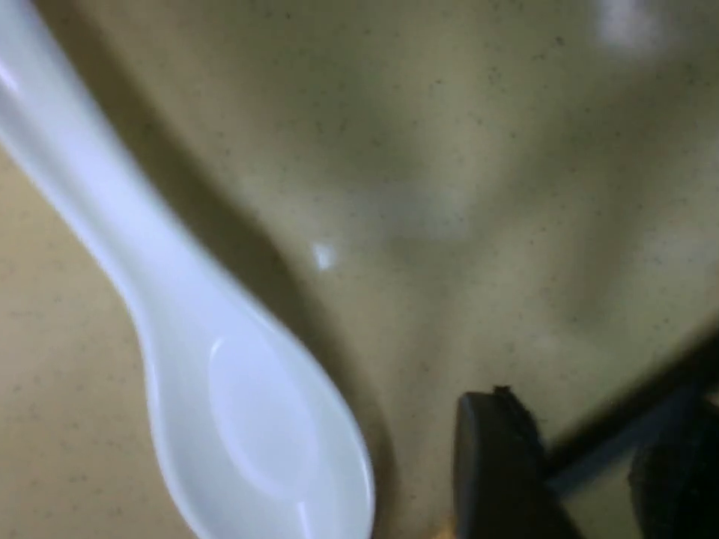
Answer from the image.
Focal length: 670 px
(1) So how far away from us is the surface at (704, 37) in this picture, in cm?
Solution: I'd estimate 14.7 cm.
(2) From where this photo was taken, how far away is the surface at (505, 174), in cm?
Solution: It's 15.2 cm away.
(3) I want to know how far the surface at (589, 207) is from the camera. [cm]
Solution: About 15.3 cm from the camera.
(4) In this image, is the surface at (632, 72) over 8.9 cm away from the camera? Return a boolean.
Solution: True
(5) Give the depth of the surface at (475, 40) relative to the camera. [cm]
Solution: I'd say 14.8 cm.
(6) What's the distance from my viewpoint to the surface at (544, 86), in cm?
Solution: The depth is 14.9 cm.
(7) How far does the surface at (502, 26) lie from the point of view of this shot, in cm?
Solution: About 14.8 cm.
